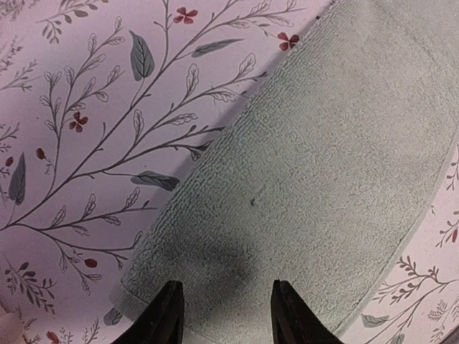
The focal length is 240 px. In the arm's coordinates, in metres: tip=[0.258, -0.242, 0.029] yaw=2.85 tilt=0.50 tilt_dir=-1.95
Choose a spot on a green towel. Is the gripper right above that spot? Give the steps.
Green towel: pixel (311, 193)
Spot straight below the gripper: (226, 273)
Offset right in the image ~ 0.044 m
Offset up in the image ~ 0.040 m
Image right, in the arm's axes = (cos(yaw), sin(yaw)) = (cos(2.85), sin(2.85)) = (-0.958, 0.287)
Image up, in the arm's axes = (-sin(yaw), cos(yaw)) = (-0.287, -0.958)
Move = offset right * image right + offset up * image up = 0.044 * (-0.958, 0.287) + 0.040 * (-0.287, -0.958) = (-0.054, -0.026) m
New position = tip + move = (0.258, -0.242) + (-0.054, -0.026) = (0.204, -0.268) m
Distance to move = sqrt((-0.054)**2 + (-0.026)**2) = 0.060 m
Lined up (within 0.02 m)? 0.060 >= 0.02, so no
